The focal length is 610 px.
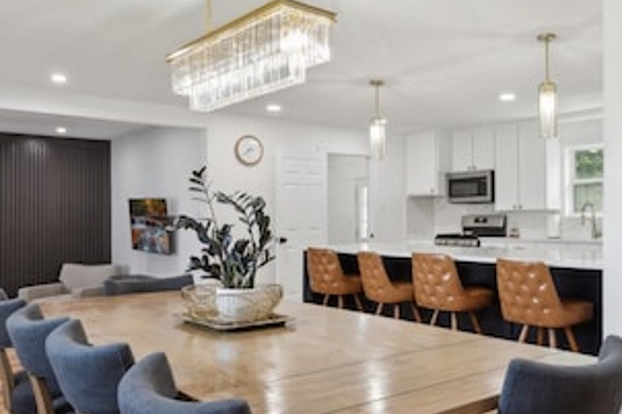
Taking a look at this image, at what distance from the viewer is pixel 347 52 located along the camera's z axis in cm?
459

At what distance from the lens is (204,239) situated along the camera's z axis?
2.56 meters

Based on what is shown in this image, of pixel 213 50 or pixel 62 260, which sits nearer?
pixel 213 50

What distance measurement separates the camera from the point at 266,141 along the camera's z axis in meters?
7.50

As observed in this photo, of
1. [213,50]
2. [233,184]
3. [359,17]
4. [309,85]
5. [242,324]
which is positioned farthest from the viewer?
[233,184]

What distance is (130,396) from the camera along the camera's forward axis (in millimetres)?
1243

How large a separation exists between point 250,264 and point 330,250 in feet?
8.79

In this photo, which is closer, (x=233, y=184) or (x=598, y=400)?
(x=598, y=400)

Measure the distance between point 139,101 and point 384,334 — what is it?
494cm

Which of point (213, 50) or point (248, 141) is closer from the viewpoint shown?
point (213, 50)

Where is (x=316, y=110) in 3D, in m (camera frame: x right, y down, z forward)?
(0.10, -1.09, 6.98)

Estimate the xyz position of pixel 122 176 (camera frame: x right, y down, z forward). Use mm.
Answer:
(-2438, -405, 8560)

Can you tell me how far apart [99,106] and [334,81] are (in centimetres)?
242

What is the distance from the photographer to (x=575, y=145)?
6.59 m

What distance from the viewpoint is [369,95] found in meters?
6.08

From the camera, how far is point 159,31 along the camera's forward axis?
13.6ft

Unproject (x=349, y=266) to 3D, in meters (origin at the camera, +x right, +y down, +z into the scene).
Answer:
(0.37, 0.54, 5.48)

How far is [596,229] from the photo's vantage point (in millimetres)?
6374

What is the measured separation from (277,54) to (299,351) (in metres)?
1.27

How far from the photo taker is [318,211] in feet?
25.7

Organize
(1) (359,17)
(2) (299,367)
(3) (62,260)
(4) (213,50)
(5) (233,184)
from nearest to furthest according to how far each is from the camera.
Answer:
(2) (299,367) < (4) (213,50) < (1) (359,17) < (5) (233,184) < (3) (62,260)

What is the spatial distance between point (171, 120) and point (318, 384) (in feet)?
18.0

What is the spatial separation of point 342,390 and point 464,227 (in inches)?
263
